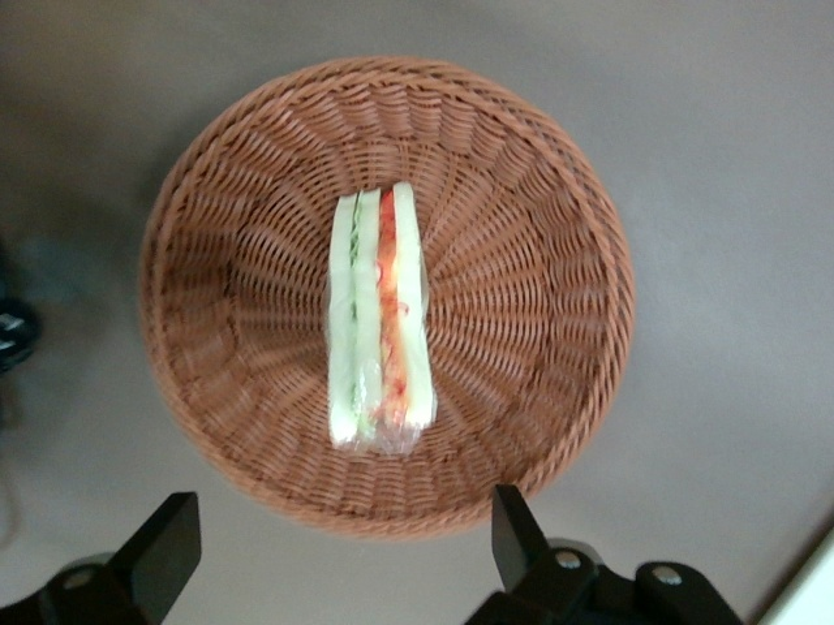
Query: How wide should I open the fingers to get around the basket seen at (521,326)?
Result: Approximately 28.8 cm.
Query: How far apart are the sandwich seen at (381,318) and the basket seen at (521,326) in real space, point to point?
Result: Approximately 12.2 cm.
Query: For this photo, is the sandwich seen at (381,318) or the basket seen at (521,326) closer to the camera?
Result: The sandwich.
